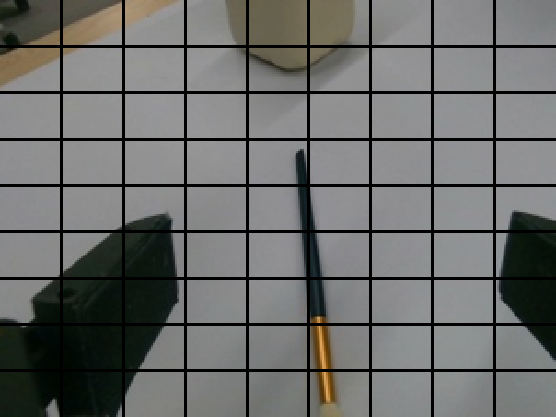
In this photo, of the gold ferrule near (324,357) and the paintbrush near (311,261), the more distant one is the paintbrush.
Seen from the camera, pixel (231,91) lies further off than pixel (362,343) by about 4.7in.
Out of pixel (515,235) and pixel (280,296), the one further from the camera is pixel (280,296).
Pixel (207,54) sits 12.4in from the camera.
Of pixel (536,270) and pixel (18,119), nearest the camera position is pixel (536,270).
